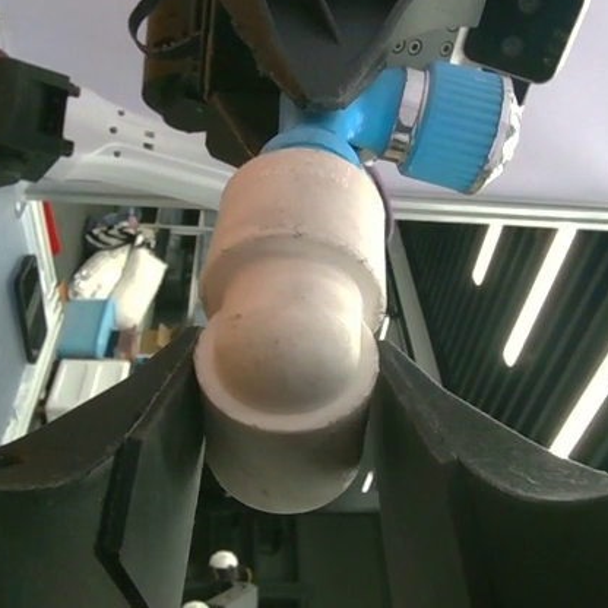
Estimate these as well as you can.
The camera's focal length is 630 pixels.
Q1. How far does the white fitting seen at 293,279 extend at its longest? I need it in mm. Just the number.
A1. 71

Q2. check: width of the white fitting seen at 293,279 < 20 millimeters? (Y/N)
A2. N.

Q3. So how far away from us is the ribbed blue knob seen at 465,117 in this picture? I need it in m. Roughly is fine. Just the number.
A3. 0.18

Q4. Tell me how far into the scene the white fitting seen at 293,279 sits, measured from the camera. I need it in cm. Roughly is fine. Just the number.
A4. 11

